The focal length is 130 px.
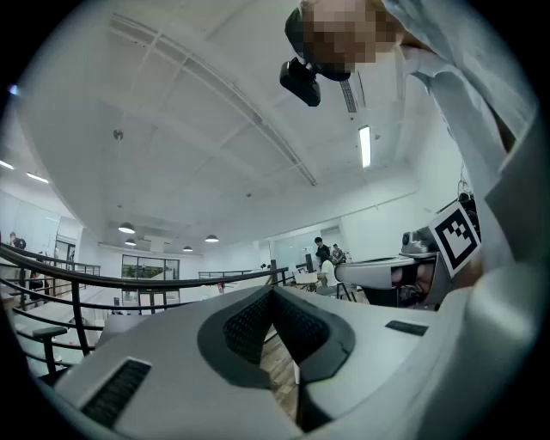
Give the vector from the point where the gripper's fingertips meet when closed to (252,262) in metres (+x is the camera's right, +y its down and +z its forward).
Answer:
(-0.927, 1.761, 5.088)

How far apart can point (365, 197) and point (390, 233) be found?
124.0cm

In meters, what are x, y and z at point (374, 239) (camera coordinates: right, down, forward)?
(2.793, 0.572, 3.094)

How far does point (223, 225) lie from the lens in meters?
6.04

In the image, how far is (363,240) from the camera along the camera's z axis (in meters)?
3.26

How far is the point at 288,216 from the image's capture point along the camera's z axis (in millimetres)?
4452

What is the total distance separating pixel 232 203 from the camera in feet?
15.99

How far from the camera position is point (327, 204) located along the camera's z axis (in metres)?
3.84

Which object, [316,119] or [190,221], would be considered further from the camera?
[190,221]

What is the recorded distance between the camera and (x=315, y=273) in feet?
6.76

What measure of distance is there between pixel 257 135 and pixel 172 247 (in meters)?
6.81

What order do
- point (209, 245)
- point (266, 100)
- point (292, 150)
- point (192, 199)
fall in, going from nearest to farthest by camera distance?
1. point (266, 100)
2. point (292, 150)
3. point (192, 199)
4. point (209, 245)

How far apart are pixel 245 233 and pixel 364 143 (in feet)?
15.99

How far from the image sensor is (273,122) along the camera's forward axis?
6.457 ft

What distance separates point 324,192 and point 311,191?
432 millimetres

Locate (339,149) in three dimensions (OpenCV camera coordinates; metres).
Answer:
(1.619, -1.731, 2.791)

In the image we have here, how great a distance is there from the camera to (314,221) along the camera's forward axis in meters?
3.99

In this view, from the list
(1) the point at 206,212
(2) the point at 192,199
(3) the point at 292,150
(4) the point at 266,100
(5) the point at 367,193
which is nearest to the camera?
(4) the point at 266,100

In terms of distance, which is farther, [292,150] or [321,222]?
[321,222]

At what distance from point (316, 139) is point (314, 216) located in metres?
2.24

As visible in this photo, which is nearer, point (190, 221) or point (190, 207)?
point (190, 207)

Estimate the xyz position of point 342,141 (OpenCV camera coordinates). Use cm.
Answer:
(157.0, -179.4, 253.9)

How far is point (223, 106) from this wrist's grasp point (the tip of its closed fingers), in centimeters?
269.5

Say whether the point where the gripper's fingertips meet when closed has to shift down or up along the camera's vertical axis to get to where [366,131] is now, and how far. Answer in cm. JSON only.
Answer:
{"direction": "up", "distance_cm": 151.8}

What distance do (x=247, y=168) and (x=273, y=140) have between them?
1184 millimetres

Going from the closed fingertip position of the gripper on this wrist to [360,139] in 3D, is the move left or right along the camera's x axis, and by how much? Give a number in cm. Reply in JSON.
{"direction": "right", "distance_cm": 151.9}

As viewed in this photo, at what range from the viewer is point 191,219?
540.2 cm
